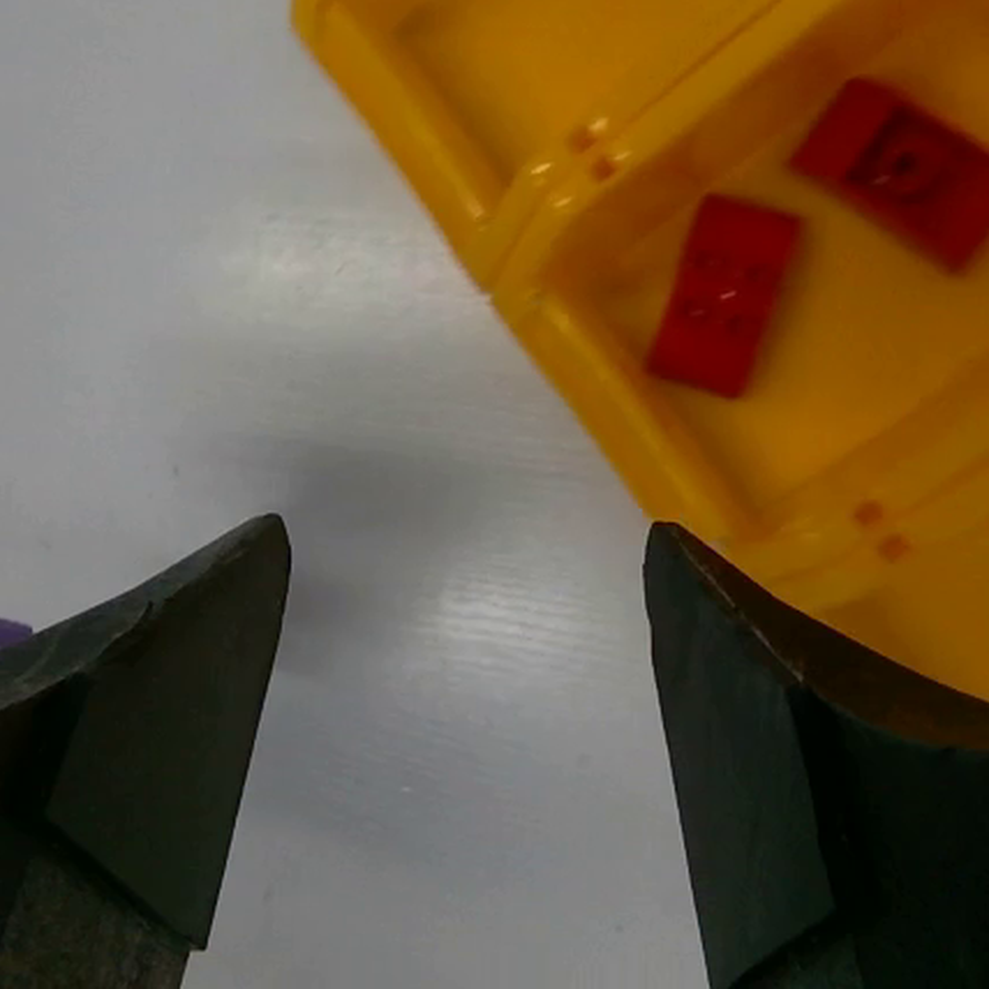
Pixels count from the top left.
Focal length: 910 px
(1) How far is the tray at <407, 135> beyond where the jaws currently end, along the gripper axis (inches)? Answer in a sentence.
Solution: The tray at <407, 135> lies ahead of the gripper tips, along the gripper axis, by 7.0 in.
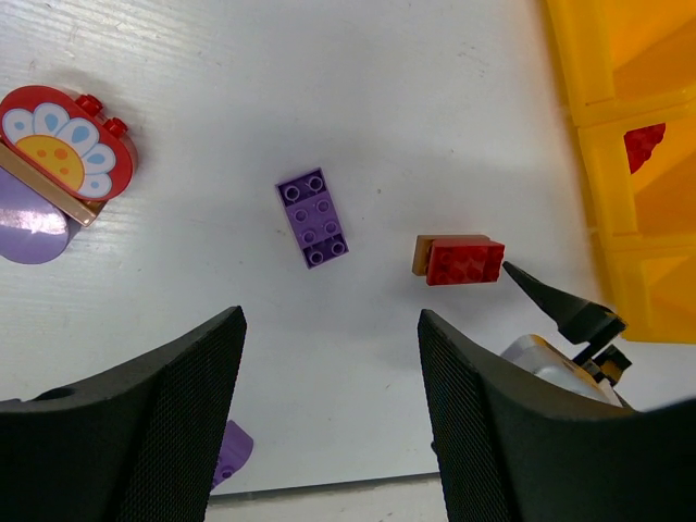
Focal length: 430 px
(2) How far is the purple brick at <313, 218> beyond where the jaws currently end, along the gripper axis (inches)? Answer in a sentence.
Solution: The purple brick at <313, 218> lies ahead of the gripper tips, along the gripper axis, by 4.8 in.
